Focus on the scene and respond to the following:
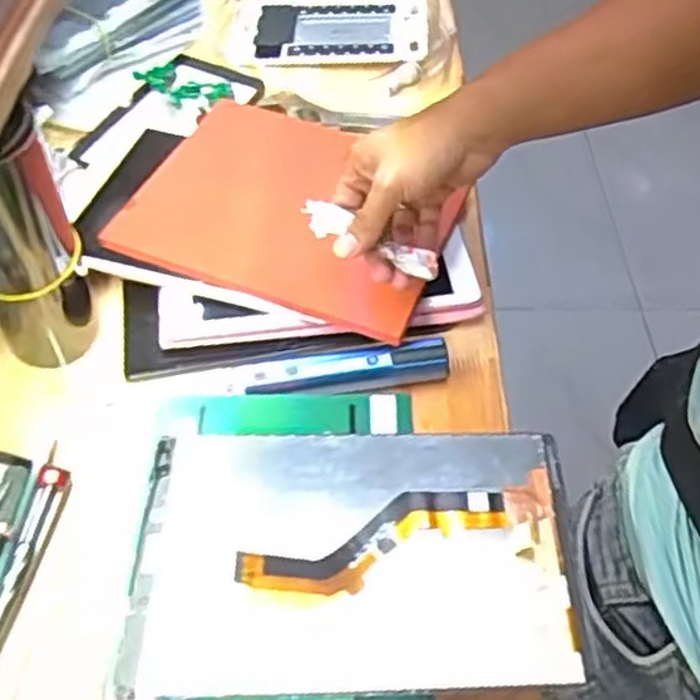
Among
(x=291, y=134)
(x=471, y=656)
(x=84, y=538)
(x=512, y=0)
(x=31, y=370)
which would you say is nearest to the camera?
(x=471, y=656)

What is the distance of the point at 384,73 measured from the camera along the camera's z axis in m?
0.782

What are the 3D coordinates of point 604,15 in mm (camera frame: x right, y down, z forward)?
(143, -187, 423)

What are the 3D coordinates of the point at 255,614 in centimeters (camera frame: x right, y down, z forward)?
(-4.0, 11.1, 38.3)

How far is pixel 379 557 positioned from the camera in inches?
15.53

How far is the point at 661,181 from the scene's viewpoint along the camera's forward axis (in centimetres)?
138.3

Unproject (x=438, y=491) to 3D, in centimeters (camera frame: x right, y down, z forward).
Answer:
(4.4, 6.5, 40.9)

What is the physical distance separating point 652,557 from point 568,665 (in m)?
0.073

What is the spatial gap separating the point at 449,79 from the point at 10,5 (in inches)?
20.34

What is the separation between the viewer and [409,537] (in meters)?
0.402

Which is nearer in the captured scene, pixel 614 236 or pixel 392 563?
pixel 392 563

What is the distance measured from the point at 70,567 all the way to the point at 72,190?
31.3 centimetres

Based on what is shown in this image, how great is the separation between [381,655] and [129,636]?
0.107 metres

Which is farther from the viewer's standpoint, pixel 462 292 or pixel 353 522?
pixel 462 292

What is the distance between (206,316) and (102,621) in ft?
0.688

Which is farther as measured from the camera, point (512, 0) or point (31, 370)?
point (512, 0)

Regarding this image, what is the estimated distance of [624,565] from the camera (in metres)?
0.427

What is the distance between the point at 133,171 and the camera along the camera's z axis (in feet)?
2.194

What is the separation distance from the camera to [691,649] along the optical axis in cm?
39.2

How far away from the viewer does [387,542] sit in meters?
0.398

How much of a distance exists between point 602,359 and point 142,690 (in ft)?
4.117

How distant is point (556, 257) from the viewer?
56.22 inches

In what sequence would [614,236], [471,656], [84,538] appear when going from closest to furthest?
[471,656]
[84,538]
[614,236]
